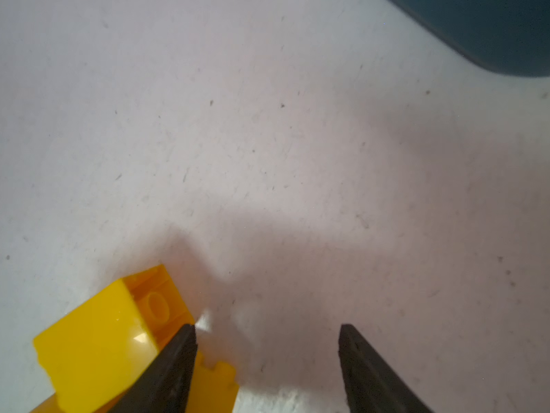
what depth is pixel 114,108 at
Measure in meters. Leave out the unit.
0.113
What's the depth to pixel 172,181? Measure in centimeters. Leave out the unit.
11.1
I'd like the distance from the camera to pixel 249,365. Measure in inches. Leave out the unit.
4.1
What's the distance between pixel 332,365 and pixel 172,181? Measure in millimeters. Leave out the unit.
110
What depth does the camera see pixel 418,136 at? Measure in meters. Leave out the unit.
0.114
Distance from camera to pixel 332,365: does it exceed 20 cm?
no
